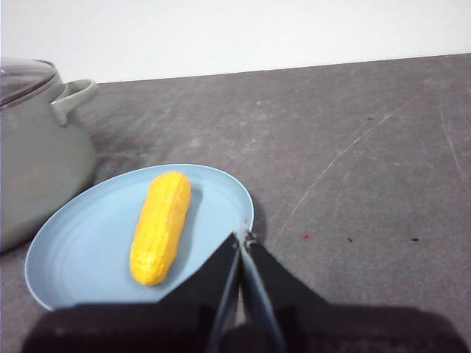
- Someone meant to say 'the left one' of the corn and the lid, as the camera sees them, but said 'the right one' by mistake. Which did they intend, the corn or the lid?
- the lid
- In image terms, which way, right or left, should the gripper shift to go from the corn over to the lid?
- left
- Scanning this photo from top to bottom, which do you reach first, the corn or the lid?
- the lid
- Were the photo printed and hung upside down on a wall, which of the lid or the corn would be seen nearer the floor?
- the lid
